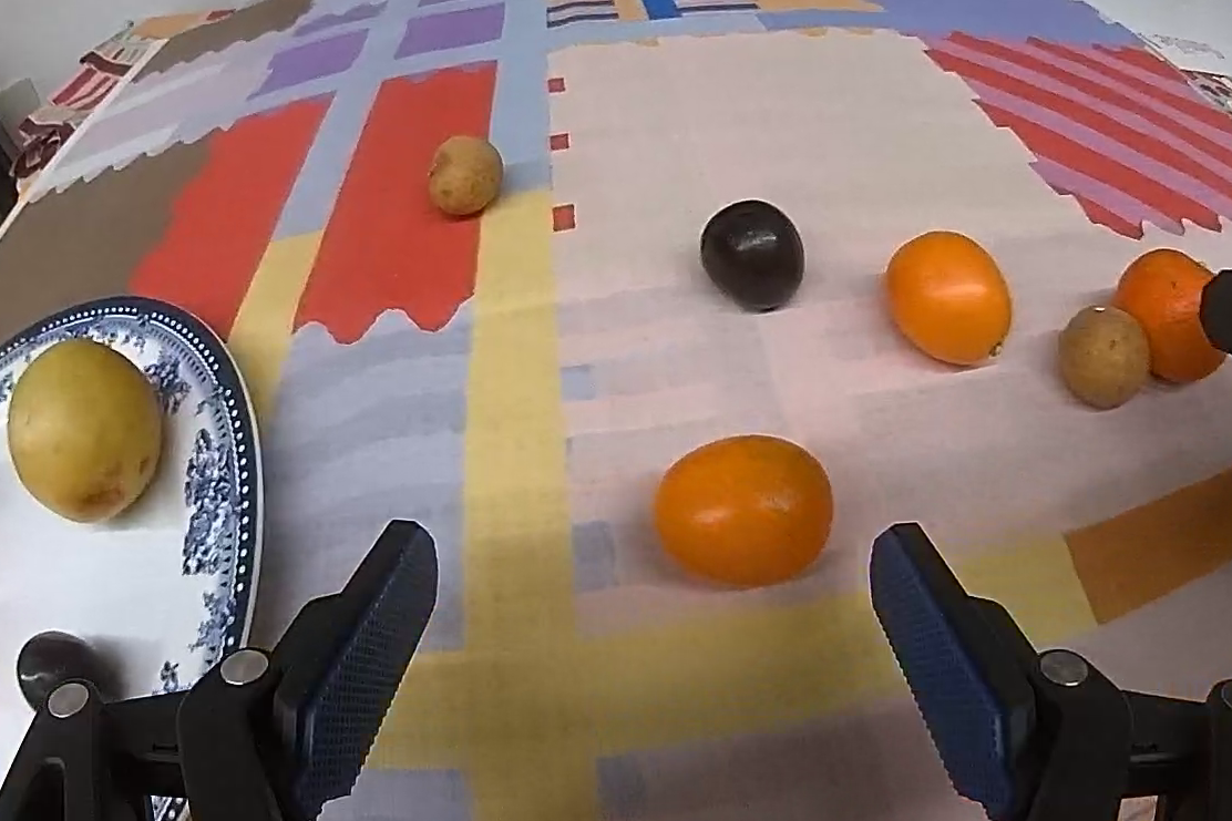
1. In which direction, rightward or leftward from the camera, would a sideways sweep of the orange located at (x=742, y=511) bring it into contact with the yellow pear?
leftward
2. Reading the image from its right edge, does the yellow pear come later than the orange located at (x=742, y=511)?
yes
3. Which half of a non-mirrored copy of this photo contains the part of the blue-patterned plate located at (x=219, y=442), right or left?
left
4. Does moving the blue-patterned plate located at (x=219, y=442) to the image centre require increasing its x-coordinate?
yes
